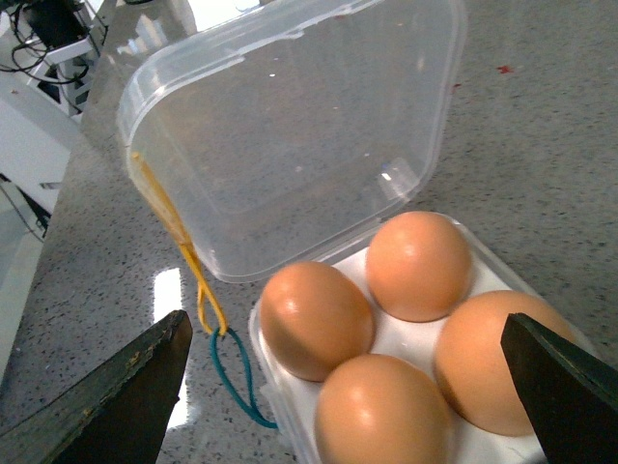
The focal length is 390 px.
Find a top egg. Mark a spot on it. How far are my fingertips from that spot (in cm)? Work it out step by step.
Where the fingertips would meet: at (339, 323), depth ≈ 10.0 cm
Top egg: at (419, 256), depth ≈ 14.1 cm
Forward = object depth - fingertip depth = 14.1 - 10.0 = 4.1 cm
Right of the fingertips ≈ 3.2 cm
Down from the fingertips ≈ -1.5 cm
Distance = sqrt(forward^2 + right^2 + down^2) = sqrt(4.1^2 + 3.2^2 + (-1.5)^2) = 5.4 cm
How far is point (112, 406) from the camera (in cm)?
6.8
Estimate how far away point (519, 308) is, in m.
0.117
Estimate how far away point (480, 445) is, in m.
0.116
